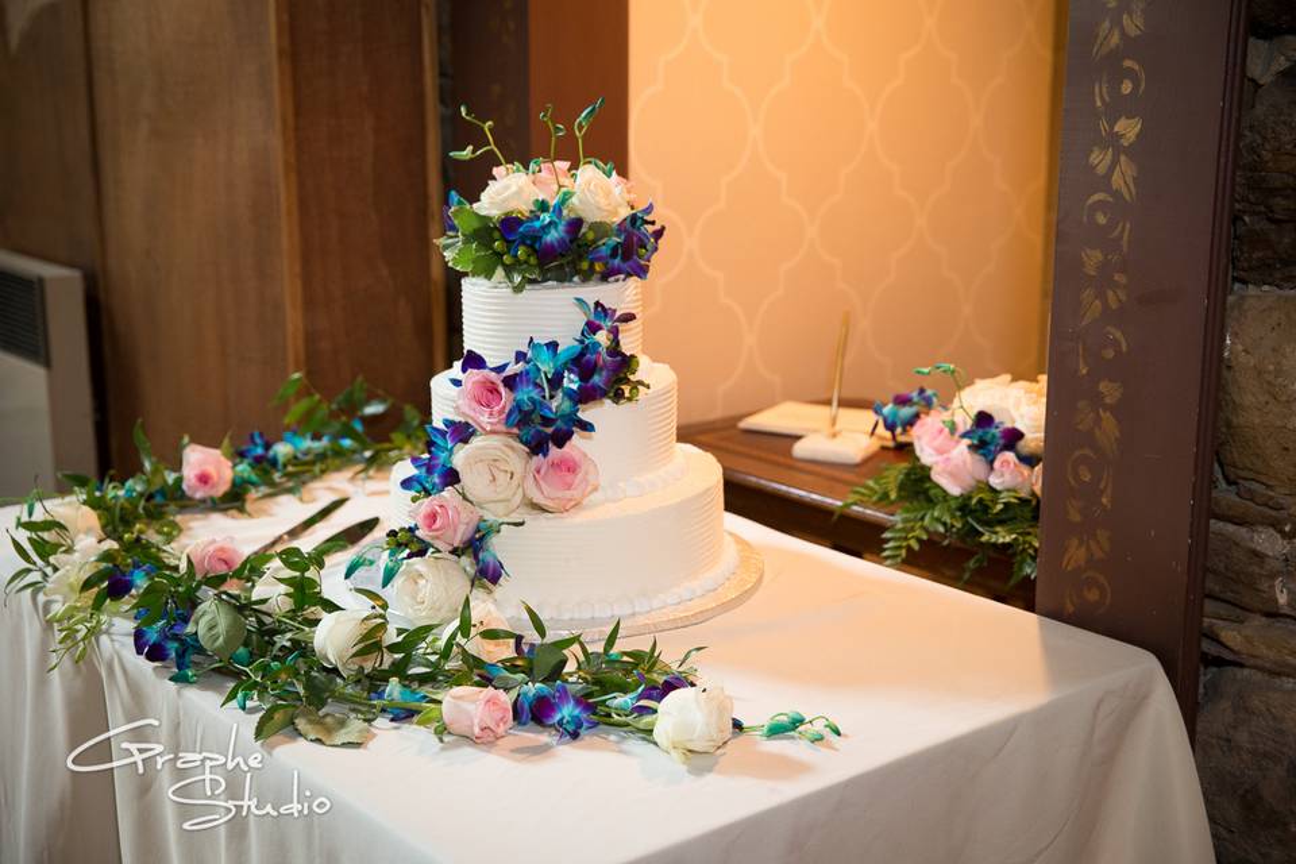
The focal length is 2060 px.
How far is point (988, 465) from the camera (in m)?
2.085
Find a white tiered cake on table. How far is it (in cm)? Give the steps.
Location: (559, 427)
Opposite edges: (543, 115), (571, 629)
Size in pixels = sqrt((571 - 543)^2 + (629 - 115)^2) = 515 px
Real size: about 45.2 cm
Distance = focal length * real size / size in pixels = 2060 * 45.2 / 515 = 180.8 cm
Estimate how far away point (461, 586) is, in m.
1.744
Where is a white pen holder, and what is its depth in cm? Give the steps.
Location: (836, 447)
Opposite edges: (793, 448), (880, 446)
Size in pixels = sqrt((880 - 793)^2 + (448 - 446)^2) = 87 px
Real size: about 10.6 cm
Distance = focal length * real size / size in pixels = 2060 * 10.6 / 87 = 251.0 cm
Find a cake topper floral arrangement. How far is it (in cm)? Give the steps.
Location: (548, 216)
Opposite edges: (446, 205), (664, 227)
Size in pixels = sqrt((664 - 446)^2 + (227 - 205)^2) = 219 px
Real size: about 19.3 cm
Distance = focal length * real size / size in pixels = 2060 * 19.3 / 219 = 181.5 cm
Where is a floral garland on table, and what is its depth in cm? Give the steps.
Location: (323, 636)
Opposite edges: (19, 515), (836, 731)
Size in pixels = sqrt((836 - 19)^2 + (731 - 515)^2) = 845 px
Real size: about 70.4 cm
Distance = focal length * real size / size in pixels = 2060 * 70.4 / 845 = 171.6 cm
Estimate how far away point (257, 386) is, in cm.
269.9
